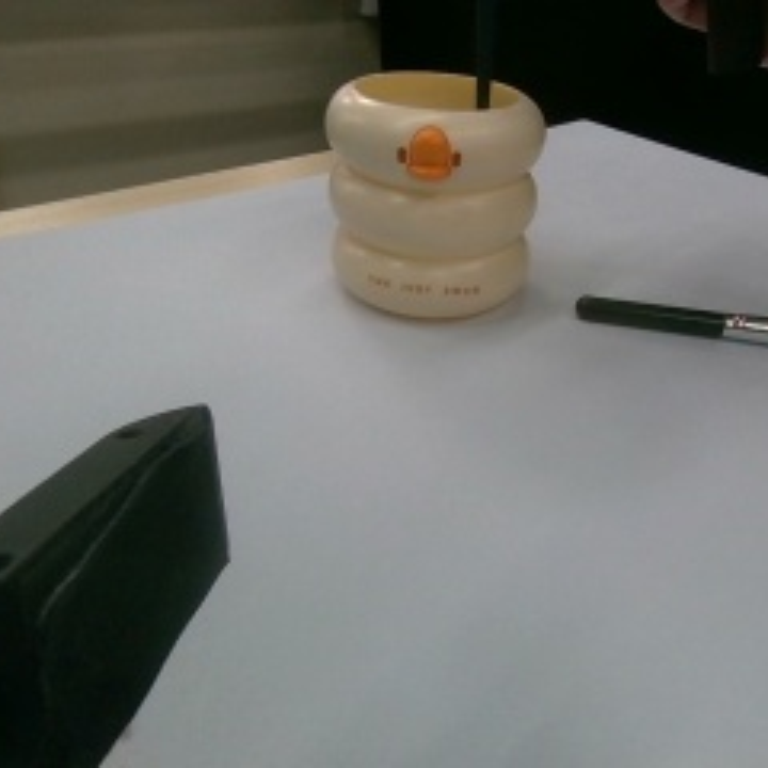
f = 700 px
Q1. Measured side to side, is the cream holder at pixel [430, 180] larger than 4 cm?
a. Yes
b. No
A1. a

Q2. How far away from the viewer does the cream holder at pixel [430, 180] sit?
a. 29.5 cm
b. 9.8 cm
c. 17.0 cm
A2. a

